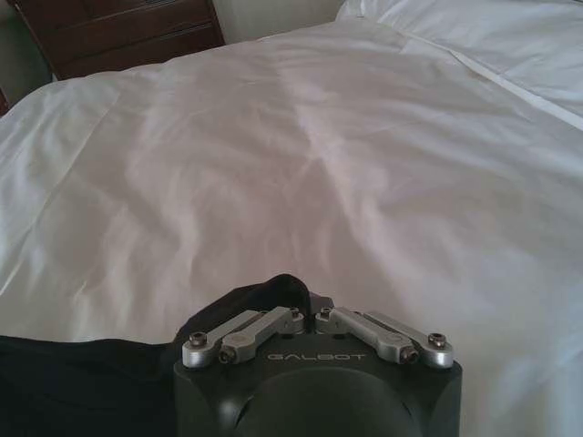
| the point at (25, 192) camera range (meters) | 0.54 |
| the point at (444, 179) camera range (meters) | 0.37 |
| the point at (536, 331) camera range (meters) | 0.24 |
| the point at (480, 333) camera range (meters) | 0.25 |
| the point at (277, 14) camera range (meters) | 2.77 |
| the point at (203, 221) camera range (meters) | 0.40 |
